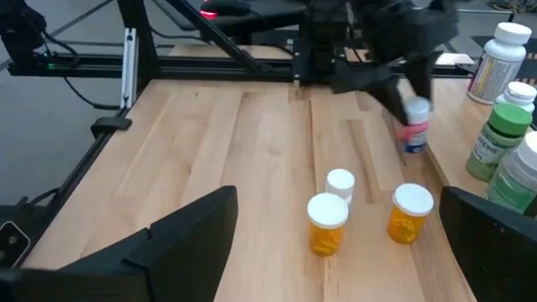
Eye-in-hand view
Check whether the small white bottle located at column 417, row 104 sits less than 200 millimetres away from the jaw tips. No.
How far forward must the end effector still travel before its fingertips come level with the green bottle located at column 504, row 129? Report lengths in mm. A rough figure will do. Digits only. 281
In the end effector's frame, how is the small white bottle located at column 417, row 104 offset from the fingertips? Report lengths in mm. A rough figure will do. right by 124, down by 49, forward by 320
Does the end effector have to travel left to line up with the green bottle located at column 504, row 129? No.
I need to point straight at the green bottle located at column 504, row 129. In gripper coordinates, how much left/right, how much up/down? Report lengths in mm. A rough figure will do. right by 221, down by 69
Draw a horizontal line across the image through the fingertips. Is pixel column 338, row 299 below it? Yes.
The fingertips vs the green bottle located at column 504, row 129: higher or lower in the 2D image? Lower.
